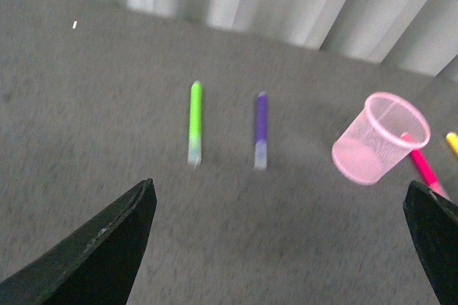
Query: Which of left or right would make the claim 'the cup isn't on the gripper's ___' a lie, judging by the camera view?
Result: Right.
Query: If a crop mistakenly cut the cup out of the photo, which half was kept, right or left?
Result: Left.
Query: If the photo were a map with north at the top, would the cup be north of the green pen located at (197,90)?
Result: No.
